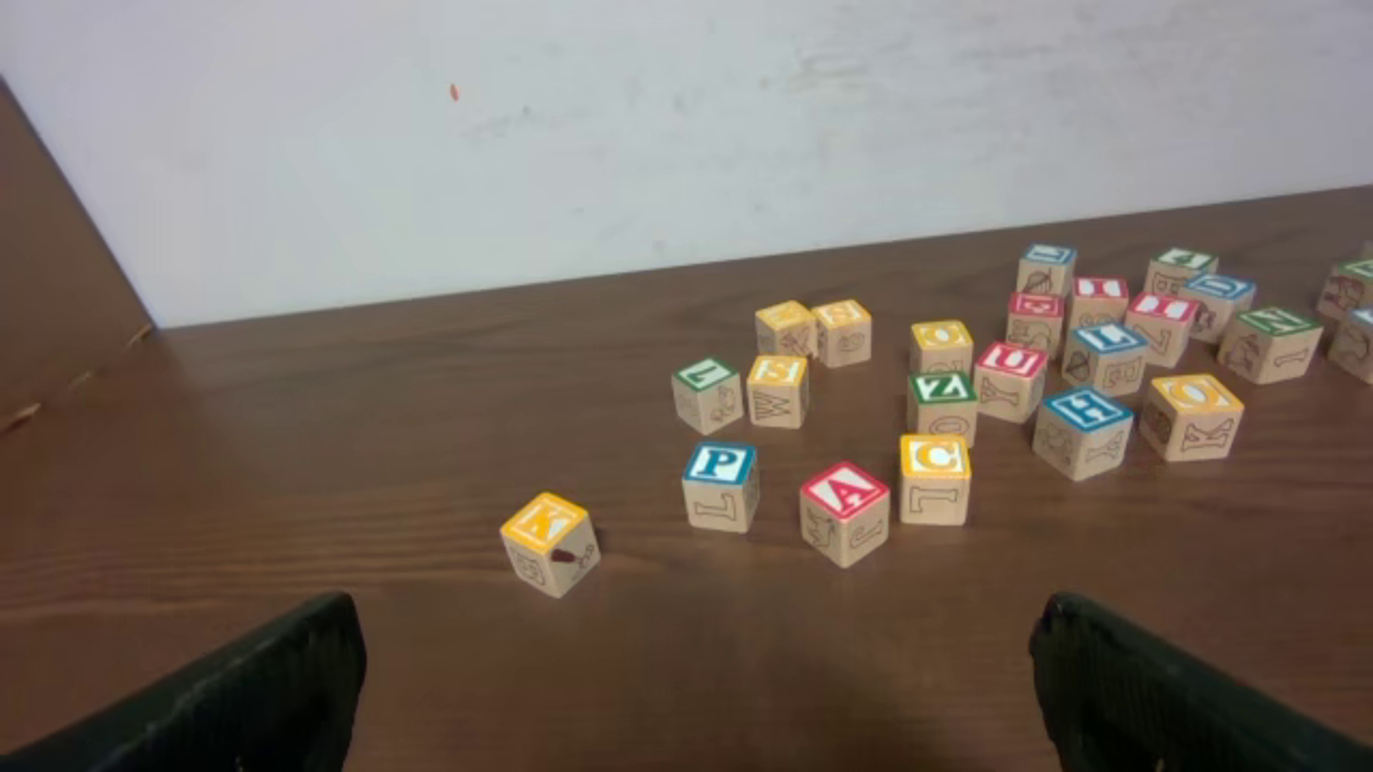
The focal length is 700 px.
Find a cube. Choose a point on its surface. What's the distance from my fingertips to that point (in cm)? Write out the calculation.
Where the fingertips would meet: at (684, 633), depth ~ 9.5 cm
Cube: at (844, 498), depth ~ 30.3 cm
Ahead = object depth - fingertip depth = 30.3 - 9.5 = 20.8 cm
Right of the fingertips ~ 6.7 cm
Down from the fingertips ~ 1.5 cm
Distance = sqrt(ahead**2 + right**2 + down**2) = sqrt(20.8**2 + 6.7**2 + 1.5**2) = 21.9 cm
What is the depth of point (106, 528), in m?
0.408
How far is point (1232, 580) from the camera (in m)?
0.278
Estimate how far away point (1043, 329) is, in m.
0.412
